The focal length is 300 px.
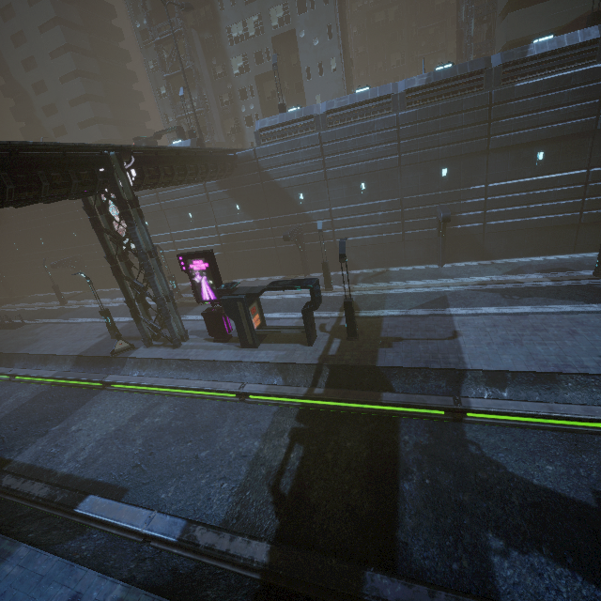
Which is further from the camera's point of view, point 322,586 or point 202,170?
point 202,170

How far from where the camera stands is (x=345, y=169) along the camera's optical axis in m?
24.8

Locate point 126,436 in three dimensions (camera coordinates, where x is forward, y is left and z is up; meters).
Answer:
(14.88, 8.62, -6.72)

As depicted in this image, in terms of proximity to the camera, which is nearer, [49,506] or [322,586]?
[322,586]

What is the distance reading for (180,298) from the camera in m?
30.0

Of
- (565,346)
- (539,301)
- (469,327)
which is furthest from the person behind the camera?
(539,301)

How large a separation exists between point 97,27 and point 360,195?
53.3 m

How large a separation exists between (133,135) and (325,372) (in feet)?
187

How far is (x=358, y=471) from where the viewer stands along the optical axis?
35.9 ft

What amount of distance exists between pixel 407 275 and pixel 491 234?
7171 mm

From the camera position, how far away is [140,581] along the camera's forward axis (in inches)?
332

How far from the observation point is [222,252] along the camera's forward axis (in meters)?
32.1

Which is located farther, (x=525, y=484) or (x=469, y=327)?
(x=469, y=327)

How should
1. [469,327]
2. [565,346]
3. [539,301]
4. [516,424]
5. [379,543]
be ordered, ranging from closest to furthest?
[379,543] < [516,424] < [565,346] < [469,327] < [539,301]

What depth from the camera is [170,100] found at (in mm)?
38250

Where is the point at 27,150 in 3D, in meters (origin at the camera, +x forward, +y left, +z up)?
(12.77, 11.59, 6.36)

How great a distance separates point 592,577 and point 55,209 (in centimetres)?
5019

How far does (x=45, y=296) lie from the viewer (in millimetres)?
42438

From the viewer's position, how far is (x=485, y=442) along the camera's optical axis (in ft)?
36.4

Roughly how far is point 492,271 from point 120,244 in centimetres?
2545

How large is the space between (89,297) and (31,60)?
39.4 meters

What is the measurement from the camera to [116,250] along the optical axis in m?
18.2

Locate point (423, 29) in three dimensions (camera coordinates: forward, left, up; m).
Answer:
(47.88, -19.67, 43.16)
